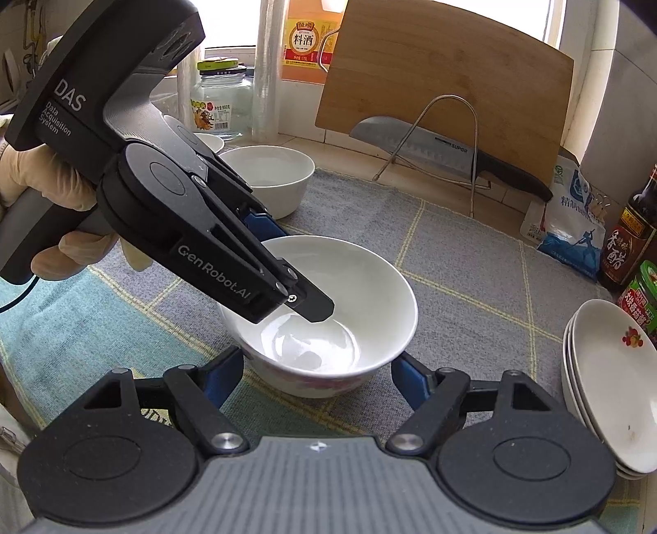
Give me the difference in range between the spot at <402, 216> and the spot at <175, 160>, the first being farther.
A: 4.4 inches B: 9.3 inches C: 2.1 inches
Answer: B: 9.3 inches
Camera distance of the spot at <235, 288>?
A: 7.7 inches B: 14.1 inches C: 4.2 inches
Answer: C: 4.2 inches
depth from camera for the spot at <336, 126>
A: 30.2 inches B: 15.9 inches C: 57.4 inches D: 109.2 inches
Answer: B: 15.9 inches
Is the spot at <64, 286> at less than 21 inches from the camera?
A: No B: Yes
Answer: B: Yes
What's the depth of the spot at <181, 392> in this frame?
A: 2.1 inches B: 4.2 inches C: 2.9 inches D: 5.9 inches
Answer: C: 2.9 inches
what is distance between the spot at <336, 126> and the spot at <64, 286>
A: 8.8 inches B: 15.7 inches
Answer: B: 15.7 inches
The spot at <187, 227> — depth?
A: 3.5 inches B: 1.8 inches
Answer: A: 3.5 inches
